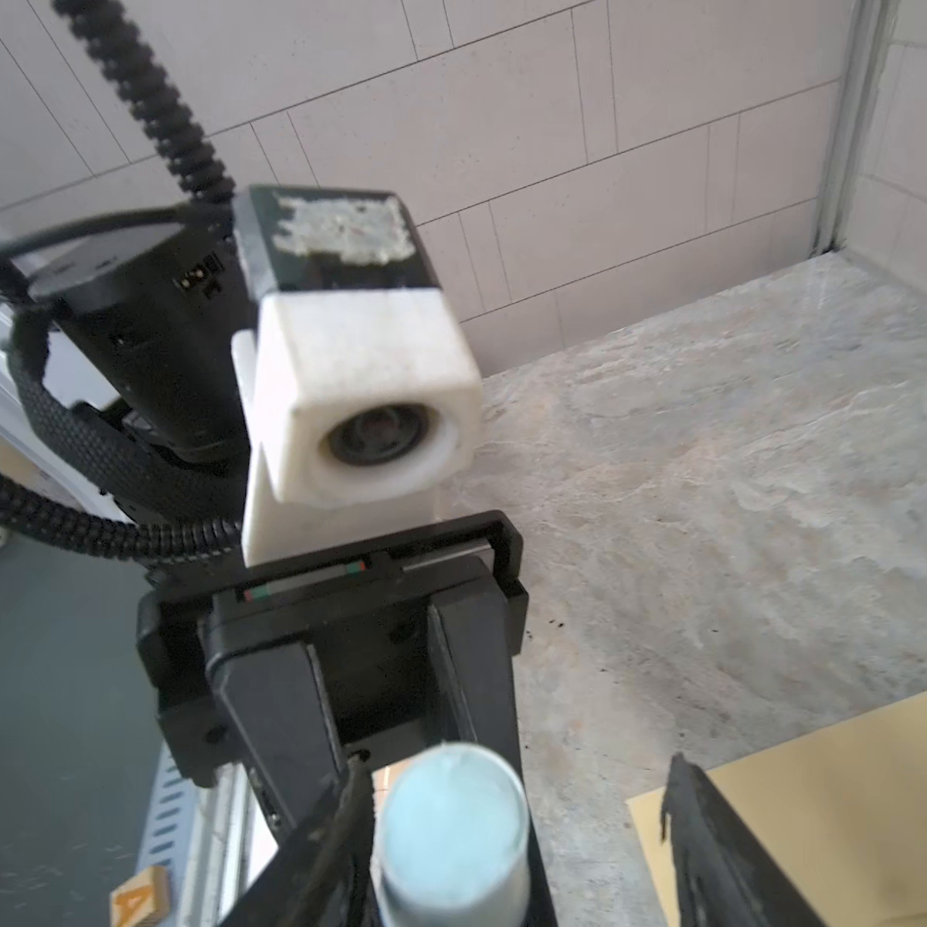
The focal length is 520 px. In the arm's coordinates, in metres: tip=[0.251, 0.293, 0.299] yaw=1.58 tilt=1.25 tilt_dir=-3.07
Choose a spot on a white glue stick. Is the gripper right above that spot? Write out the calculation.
White glue stick: at (453, 835)
Spot straight below the gripper: (511, 798)
Gap right in the picture ~ -0.004 m
Gap up in the picture ~ -0.010 m
Picture right, in the arm's axes = (cos(yaw), sin(yaw)) = (cos(1.58), sin(1.58)) = (-0.009, 1.000)
Picture up, in the arm's axes = (-sin(yaw), cos(yaw)) = (-1.000, -0.009)
Move = gap right * picture right + gap up * picture up = -0.004 * (-0.009, 1.000) + (-0.010) * (-1.000, -0.009) = (0.010, -0.004) m
New position = tip + move = (0.251, 0.293) + (0.010, -0.004) = (0.261, 0.289) m
Distance to move = sqrt(0.010**2 + (-0.004)**2) = 0.011 m
Lined up (within 0.02 m)? 0.011 < 0.02, so yes
